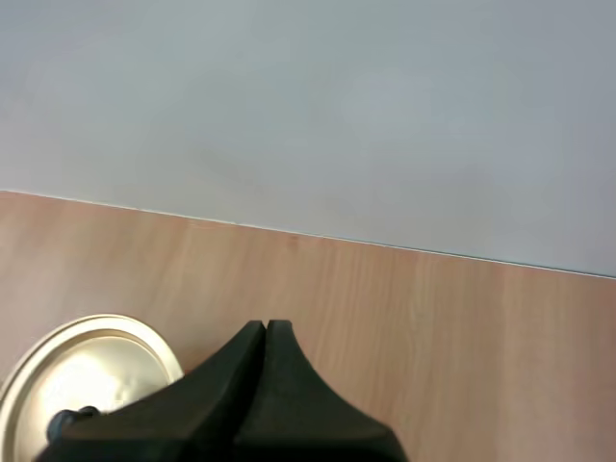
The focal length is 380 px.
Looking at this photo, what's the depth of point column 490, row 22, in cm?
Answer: 15.1
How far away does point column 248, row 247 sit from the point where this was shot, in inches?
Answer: 15.9
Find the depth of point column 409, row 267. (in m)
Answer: 0.375
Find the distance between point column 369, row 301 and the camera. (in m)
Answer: 0.366
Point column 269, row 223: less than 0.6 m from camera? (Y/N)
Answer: Y.
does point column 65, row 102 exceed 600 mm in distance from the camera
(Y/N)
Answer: N.
